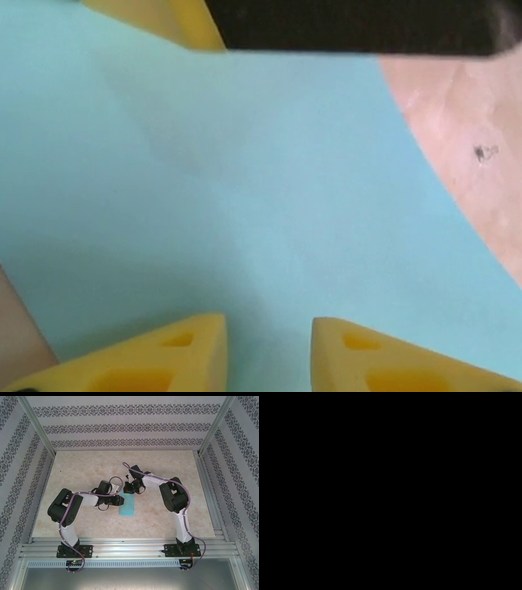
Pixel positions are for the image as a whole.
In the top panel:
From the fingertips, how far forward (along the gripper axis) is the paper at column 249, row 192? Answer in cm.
Approx. 2.4 cm.

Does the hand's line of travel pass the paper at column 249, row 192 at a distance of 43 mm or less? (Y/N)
Y

